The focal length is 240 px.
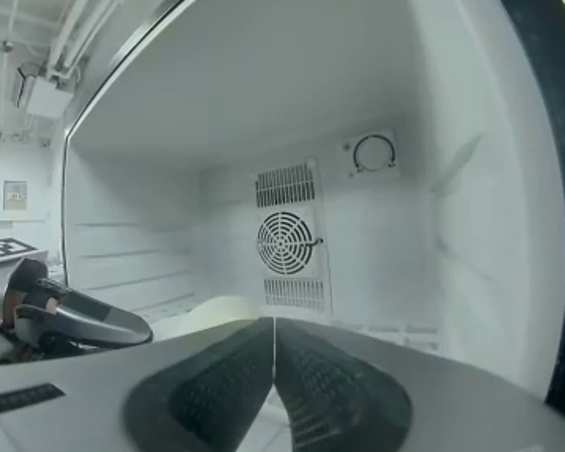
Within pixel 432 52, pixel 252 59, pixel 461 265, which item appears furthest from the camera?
pixel 252 59

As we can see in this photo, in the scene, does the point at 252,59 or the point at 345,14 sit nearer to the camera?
the point at 345,14

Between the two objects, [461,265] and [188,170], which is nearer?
[461,265]

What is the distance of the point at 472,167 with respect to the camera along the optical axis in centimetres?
6.6

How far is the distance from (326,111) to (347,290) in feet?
0.65

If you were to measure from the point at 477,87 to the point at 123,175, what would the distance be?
36.2cm

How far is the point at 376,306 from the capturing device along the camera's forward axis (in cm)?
25.2

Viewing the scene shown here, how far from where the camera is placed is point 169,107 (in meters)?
0.19

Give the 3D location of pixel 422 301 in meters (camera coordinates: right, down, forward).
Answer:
(0.143, 0.080, 0.224)

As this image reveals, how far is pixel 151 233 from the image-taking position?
0.32 m

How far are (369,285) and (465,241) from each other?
0.18m

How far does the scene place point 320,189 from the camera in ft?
0.91

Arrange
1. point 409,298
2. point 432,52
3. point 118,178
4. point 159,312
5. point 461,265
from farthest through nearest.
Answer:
point 159,312, point 118,178, point 409,298, point 461,265, point 432,52

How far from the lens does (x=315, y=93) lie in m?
0.19

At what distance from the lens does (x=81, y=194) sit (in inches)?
9.37

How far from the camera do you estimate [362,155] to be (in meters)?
0.25

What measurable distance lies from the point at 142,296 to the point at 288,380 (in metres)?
0.28

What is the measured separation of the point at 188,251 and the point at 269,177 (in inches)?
7.23

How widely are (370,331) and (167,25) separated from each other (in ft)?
1.07

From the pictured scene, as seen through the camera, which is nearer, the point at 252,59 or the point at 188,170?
the point at 252,59

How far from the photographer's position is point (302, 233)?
28.7 centimetres

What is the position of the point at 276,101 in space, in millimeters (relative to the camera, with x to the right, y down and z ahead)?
(-6, -113, 198)

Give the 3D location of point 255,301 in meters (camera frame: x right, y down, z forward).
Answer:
(-0.038, 0.109, 0.338)
